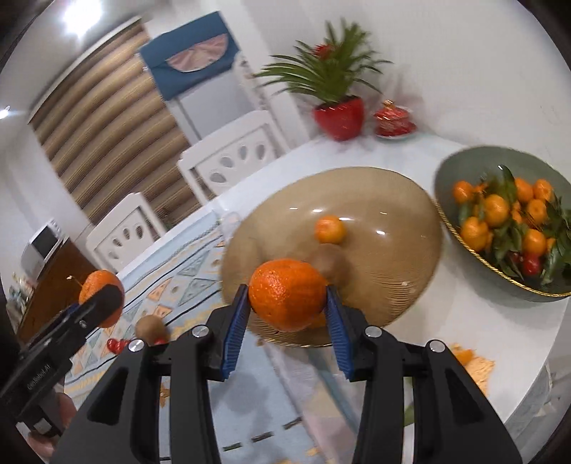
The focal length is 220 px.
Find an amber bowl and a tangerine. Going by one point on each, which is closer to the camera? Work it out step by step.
Amber bowl: pixel (391, 245), depth ≈ 26.3 cm
Tangerine: pixel (286, 292), depth ≈ 10.5 cm
Comparison: 10.5 < 26.3
Answer: tangerine
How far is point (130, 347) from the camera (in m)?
0.060
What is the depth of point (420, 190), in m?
0.224
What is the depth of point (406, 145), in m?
0.448
